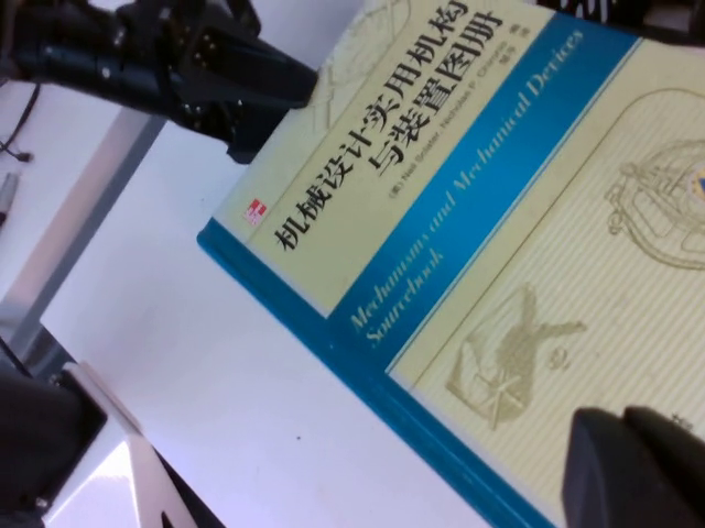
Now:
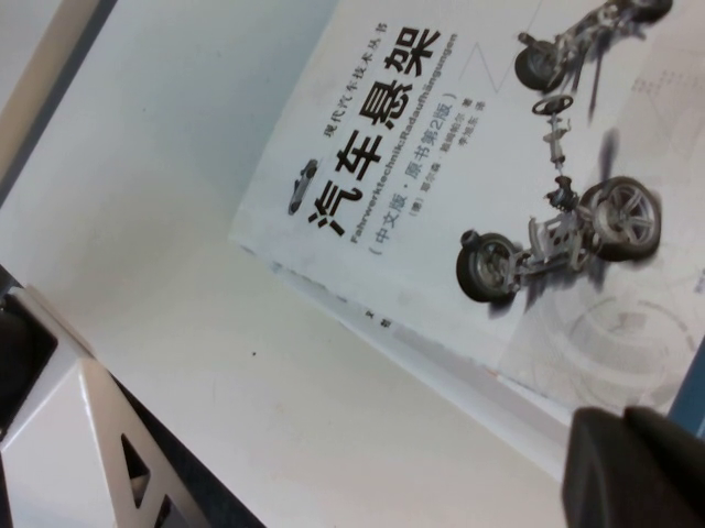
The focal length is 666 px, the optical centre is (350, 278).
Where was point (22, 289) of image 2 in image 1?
[76, 365]
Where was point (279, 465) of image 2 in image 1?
out of view
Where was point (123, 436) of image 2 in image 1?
[163, 513]
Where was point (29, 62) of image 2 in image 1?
[95, 151]
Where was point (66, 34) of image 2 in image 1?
[131, 127]
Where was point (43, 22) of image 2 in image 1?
[110, 115]
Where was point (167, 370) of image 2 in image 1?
[211, 450]
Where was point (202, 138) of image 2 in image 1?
hidden
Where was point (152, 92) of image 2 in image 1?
[209, 184]
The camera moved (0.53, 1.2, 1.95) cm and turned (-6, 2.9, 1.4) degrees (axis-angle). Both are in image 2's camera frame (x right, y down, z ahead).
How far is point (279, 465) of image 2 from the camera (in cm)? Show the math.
Match in image 1: out of view, so can't triangulate
Depth by eye ≈ 40.9 cm
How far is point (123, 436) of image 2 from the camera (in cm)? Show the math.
Match in image 1: (163, 513)
Lens distortion: small
Without the rotation = (163, 513) rotated by (6, -2.9, -1.4) degrees = (137, 445)
Shift in x = 137 - 123 = 14 px
Pixels from centre = 137 - 350 = -213 px
Depth = (focal length · move right - pixels from centre · move ahead) / shift = (666 · 0.53 - (-213) · 1.95) / 14 = (352.98 - (-415.35)) / 14 = 768.33 / 14 = 54.9 cm
